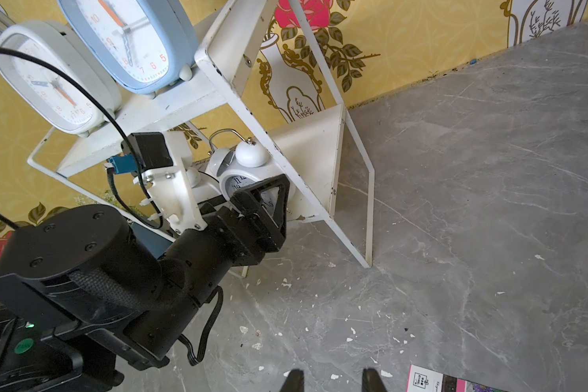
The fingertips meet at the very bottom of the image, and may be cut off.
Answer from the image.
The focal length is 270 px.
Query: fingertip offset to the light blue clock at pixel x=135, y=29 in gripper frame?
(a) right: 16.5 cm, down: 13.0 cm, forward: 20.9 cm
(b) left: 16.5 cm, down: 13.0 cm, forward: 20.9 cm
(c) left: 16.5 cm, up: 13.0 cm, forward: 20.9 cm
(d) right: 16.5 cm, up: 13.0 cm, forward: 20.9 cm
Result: c
